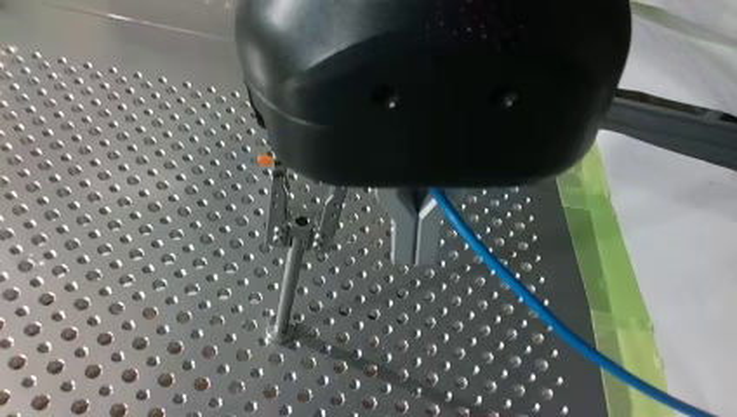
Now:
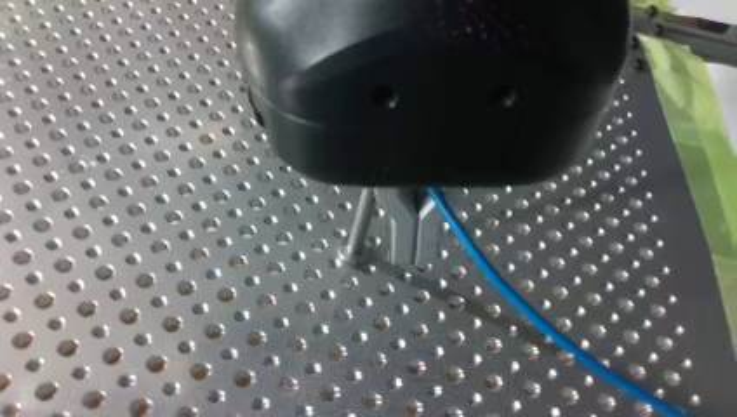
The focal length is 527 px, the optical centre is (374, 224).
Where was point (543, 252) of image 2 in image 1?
[445, 318]
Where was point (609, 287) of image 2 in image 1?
[501, 346]
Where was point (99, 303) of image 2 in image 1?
[51, 396]
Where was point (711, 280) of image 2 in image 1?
[588, 333]
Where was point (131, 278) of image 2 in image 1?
[79, 371]
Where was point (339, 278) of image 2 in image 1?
[268, 356]
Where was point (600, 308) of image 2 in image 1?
[493, 366]
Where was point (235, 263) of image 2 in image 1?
[174, 348]
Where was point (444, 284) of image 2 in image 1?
[360, 353]
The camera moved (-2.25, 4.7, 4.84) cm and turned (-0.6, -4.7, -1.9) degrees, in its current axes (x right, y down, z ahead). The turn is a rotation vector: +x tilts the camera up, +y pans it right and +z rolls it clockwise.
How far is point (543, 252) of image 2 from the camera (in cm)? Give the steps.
In image 1: (445, 318)
Lens distortion: small
Corrected for the turn = (445, 318) rotated by (0.6, 4.7, 1.9) degrees = (486, 317)
Parallax in y = 317 - 252 = 65 px
Pixels from centre = 317 - 224 = 93 px
Depth = (focal length × move down - pixels from centre × move ahead) / parallax = (527 × 4.7 - 93 × 4.84) / 65 = (2476.9 - 450.12) / 65 = 2026.78 / 65 = 31.2 cm
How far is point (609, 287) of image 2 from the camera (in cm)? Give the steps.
In image 1: (501, 346)
Lens distortion: small
Corrected for the turn = (501, 346) rotated by (0.6, 4.7, 1.9) degrees = (543, 348)
Parallax in x = 543 - 609 = -66 px
Pixels from centre = 543 - 374 = 169 px
Depth = (focal length × move right - pixels from centre × move ahead) / parallax = (527 × (-2.25) - 169 × 4.84) / (-66) = (-1185.75 - 817.96) / (-66) = -2003.71 / (-66) = 30.4 cm
